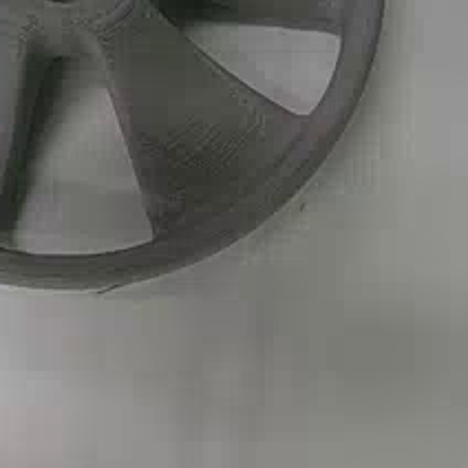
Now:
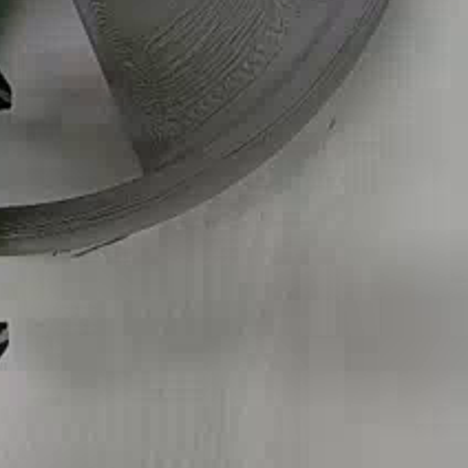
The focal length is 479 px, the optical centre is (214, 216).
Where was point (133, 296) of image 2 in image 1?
[144, 327]
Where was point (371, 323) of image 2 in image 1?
[327, 362]
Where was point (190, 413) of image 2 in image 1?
[181, 421]
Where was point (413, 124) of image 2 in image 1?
[372, 209]
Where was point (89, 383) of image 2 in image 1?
[106, 390]
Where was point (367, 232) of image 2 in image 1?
[328, 291]
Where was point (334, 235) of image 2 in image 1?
[302, 291]
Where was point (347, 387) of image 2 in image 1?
[304, 411]
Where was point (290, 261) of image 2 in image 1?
[266, 309]
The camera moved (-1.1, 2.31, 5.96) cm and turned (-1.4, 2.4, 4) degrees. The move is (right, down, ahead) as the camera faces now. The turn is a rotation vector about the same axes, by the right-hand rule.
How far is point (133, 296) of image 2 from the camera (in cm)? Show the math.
Same point in image 1: (144, 327)
Lens distortion: small
Without the rotation = (144, 327) rotated by (1.4, -2.4, -4) degrees = (131, 321)
Parallax in y = 321 − 296 = 25 px
Pixels from centre = 321 − 216 = 105 px
Depth = (focal length × move down − pixels from centre × move ahead) / parallax = (479 × 2.31 − 105 × 5.96) / 25 = (1106.49 − 625.8) / 25 = 480.69 / 25 = 19.2 cm
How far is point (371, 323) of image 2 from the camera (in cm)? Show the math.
Same point in image 1: (327, 362)
Lens distortion: small
Without the rotation = (327, 362) rotated by (1.4, -2.4, -4) degrees = (315, 341)
Parallax in x = 315 − 371 = -56 px
Pixels from centre = 315 − 214 = 101 px
Depth = (focal length × move right − pixels from centre × move ahead) / parallax = (479 × (-1.1) − 101 × 5.96) / (-56) = (-526.9 − 601.96) / (-56) = -1128.86 / (-56) = 20.2 cm
